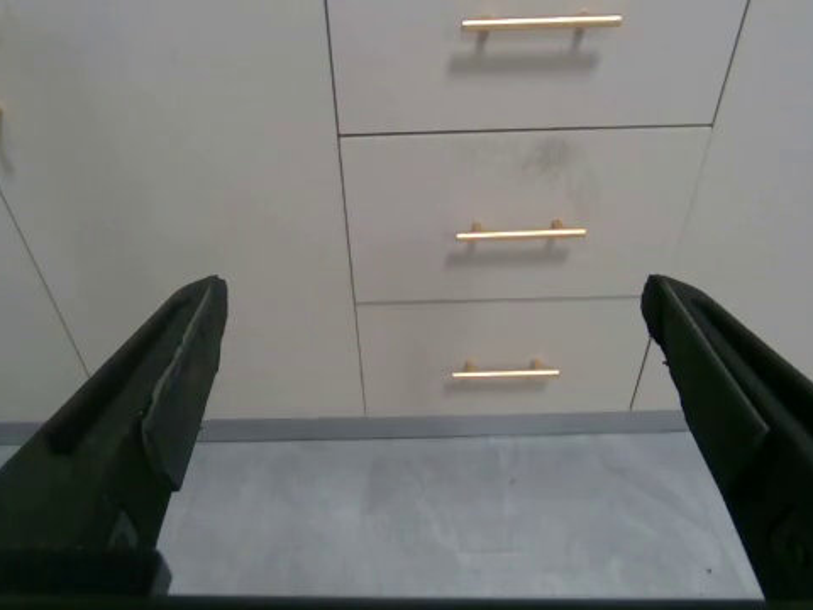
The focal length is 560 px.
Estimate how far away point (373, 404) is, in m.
0.884
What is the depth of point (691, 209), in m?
0.666
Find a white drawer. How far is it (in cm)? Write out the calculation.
Location: (431, 77)
Endpoints: (334, 66), (727, 66)
Span in the image = 727 - 334 = 393 px
Actual span ≈ 40.5 cm
Depth = focal length * actual span / span in the image = 560 * 40.5 / 393 = 57.7 cm
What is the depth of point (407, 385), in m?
0.855
